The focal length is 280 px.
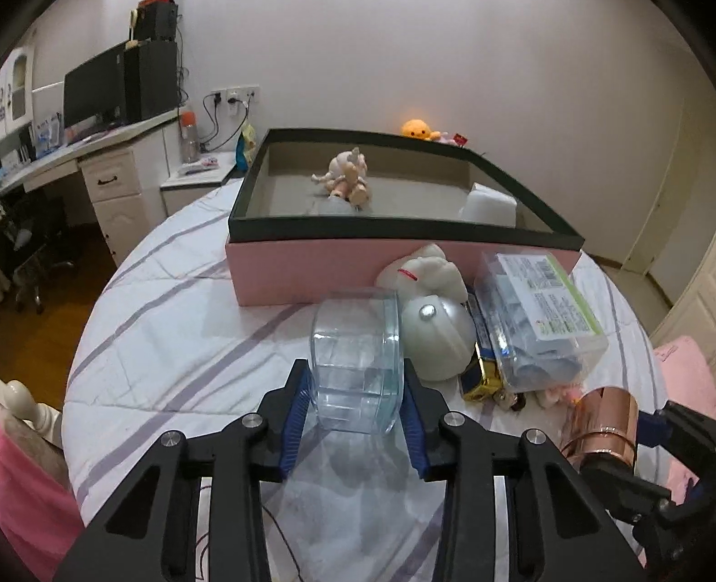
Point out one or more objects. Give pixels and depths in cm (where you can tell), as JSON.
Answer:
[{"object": "silver ball", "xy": [438, 337], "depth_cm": 12.0}, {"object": "white plush", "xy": [425, 273], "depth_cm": 14.2}, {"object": "gold toy", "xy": [481, 377], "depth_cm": 12.8}, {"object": "doll", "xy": [348, 177], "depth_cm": 24.2}, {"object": "white block", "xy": [487, 205], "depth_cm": 20.0}, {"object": "clear round glass container", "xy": [356, 359]}]

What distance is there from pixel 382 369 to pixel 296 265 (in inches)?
3.39

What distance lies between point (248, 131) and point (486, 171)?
112.6cm

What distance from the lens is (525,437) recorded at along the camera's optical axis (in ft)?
0.209

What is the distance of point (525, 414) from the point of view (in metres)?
0.130

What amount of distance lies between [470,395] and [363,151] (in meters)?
0.309

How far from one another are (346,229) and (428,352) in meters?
0.074

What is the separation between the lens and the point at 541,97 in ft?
3.486

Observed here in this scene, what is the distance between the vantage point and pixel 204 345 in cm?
13.5

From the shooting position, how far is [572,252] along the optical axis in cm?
19.0

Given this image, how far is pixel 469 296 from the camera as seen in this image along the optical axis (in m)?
0.172

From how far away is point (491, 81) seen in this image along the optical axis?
1.037 m

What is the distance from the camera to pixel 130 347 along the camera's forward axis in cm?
12.1

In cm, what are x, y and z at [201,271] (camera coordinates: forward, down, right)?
(17.6, -1.4, -11.1)

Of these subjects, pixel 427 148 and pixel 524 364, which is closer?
pixel 524 364

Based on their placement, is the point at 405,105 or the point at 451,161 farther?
the point at 405,105

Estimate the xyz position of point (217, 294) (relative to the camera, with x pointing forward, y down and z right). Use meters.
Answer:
(0.164, 0.002, -0.090)

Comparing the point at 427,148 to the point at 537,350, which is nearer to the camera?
the point at 537,350
